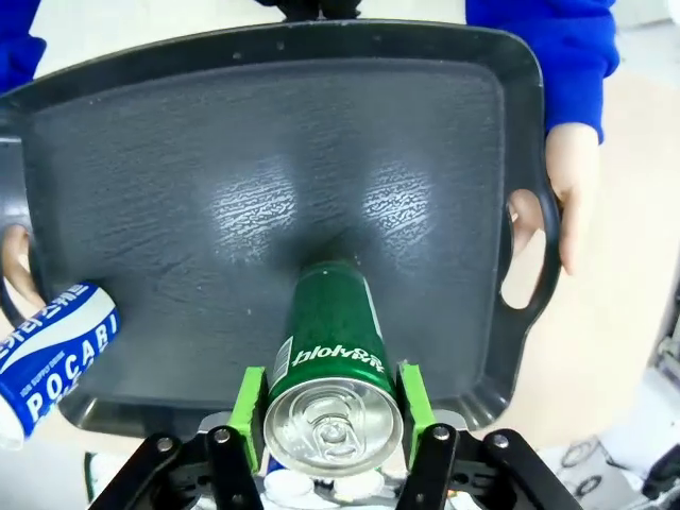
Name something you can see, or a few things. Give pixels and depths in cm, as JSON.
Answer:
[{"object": "green can", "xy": [324, 366], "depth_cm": 12.1}]

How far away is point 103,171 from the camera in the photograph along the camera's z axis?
0.239 meters

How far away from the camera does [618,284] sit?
44.9 centimetres

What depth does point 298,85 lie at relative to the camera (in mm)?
228

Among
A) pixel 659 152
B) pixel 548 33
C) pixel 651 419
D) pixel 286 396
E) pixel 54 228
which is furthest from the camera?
pixel 651 419

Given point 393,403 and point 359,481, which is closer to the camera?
point 393,403

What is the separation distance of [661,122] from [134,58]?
60.2cm

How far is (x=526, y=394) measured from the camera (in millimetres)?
504

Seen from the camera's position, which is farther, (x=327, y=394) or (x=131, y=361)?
(x=131, y=361)

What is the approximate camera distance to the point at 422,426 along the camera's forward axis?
0.100m

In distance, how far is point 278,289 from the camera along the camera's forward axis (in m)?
0.271

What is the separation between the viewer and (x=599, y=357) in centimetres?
49.0

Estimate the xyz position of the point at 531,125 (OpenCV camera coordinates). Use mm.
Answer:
(123, -90, 218)

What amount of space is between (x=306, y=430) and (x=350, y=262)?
15.8cm

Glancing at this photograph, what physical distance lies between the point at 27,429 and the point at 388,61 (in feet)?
1.027

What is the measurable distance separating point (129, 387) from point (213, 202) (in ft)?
0.622

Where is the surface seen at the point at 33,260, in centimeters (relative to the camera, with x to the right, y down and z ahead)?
(-26.4, -0.3, 25.7)

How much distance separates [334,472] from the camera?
11.8 centimetres
